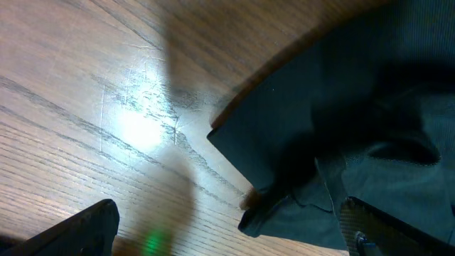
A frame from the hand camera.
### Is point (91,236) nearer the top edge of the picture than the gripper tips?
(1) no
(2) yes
(1) no

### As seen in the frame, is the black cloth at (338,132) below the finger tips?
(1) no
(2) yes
(1) no

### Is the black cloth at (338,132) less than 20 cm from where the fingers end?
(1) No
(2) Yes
(2) Yes

